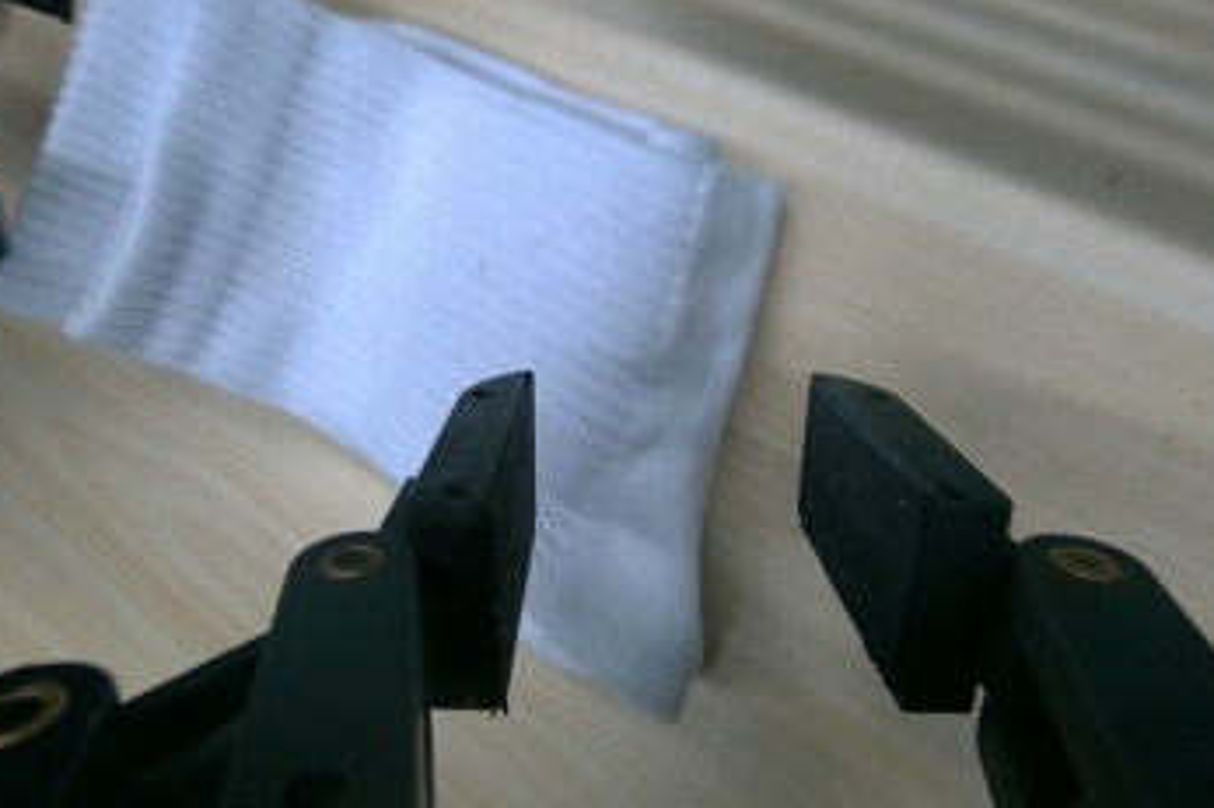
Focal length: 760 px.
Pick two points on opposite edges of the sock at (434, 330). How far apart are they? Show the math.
True size ≈ 13.3 cm
Opposite edges: (34, 175), (719, 441)
Size in pixels = √((719 - 34)² + (441 - 175)²) = 735 px
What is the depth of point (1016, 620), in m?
0.066
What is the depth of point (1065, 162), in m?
0.123
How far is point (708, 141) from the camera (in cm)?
14.0
